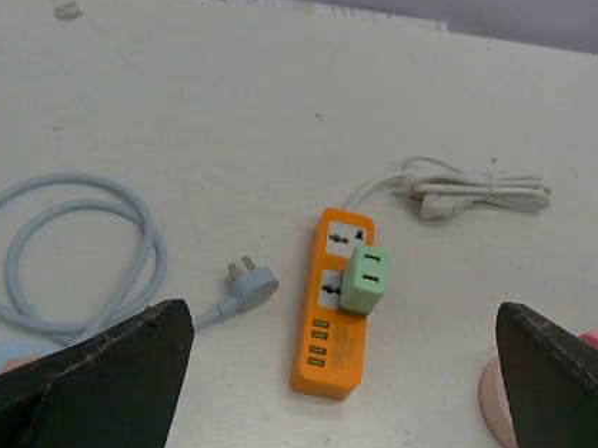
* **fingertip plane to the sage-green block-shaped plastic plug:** 0.16 m
